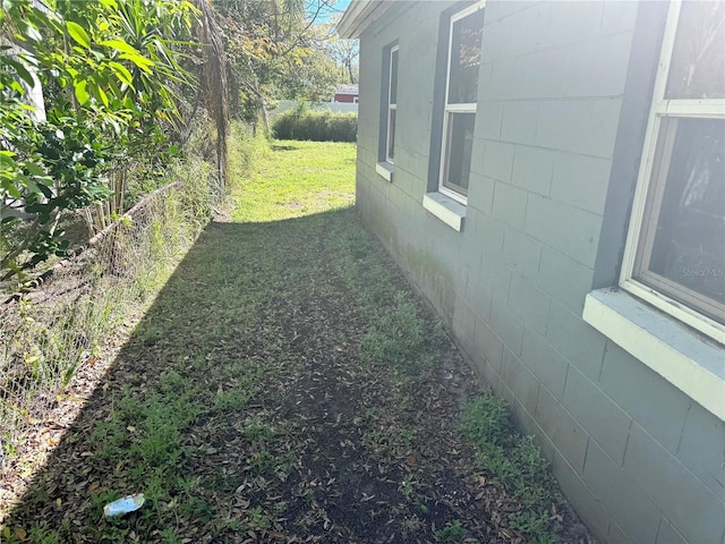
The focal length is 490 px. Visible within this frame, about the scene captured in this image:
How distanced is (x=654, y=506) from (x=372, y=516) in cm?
121

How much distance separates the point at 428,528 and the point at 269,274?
3777 mm

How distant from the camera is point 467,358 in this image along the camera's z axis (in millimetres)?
3609

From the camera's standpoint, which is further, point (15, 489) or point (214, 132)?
point (214, 132)

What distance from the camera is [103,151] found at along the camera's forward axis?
305 cm

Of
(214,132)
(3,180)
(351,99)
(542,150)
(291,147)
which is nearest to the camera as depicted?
(3,180)

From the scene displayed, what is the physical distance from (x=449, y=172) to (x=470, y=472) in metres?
2.62

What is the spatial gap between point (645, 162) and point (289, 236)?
5.82 metres

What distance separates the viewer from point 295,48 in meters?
16.4

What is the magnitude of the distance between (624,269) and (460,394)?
5.17 feet

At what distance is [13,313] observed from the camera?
2.64 metres

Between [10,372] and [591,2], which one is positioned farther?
[10,372]

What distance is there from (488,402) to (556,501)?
0.71 m

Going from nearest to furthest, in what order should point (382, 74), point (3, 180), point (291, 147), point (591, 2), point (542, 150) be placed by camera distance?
point (3, 180)
point (591, 2)
point (542, 150)
point (382, 74)
point (291, 147)

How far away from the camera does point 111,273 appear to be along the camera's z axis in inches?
167

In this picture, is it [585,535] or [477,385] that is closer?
[585,535]

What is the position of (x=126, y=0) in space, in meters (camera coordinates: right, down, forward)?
(-0.96, -1.11, 1.98)

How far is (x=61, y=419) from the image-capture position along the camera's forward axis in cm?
294

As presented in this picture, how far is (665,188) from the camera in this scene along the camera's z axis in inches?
71.9

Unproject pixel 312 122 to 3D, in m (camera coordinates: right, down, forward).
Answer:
(-2.63, -7.78, 25.38)

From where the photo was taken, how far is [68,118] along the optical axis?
258 centimetres

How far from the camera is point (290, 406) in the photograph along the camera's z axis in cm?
316

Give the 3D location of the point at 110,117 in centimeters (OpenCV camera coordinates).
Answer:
(-132, -81, 255)
